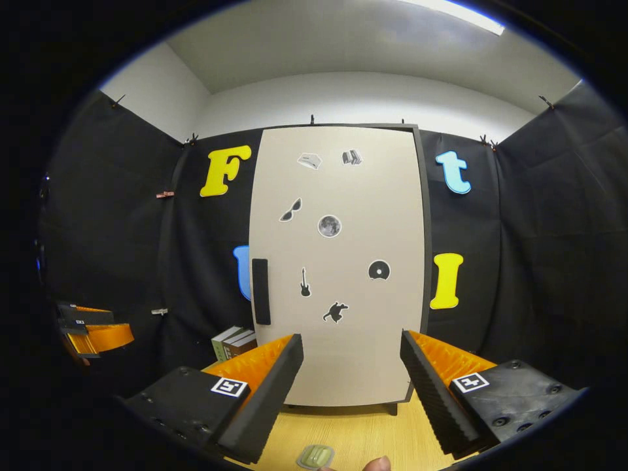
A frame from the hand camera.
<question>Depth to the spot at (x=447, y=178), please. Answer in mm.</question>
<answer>Somewhere near 819 millimeters.</answer>
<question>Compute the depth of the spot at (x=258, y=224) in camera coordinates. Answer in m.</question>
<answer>Looks like 0.422 meters.</answer>
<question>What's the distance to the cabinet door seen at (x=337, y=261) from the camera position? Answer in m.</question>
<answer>It's roughly 0.404 meters from the lens.</answer>
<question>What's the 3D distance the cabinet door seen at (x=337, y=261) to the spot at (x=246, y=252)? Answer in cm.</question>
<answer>Best guess: 61.3 centimeters.</answer>
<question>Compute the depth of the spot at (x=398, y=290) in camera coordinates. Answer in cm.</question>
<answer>I'd estimate 37.8 centimeters.</answer>
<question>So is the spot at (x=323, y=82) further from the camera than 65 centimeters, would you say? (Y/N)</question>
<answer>Y</answer>
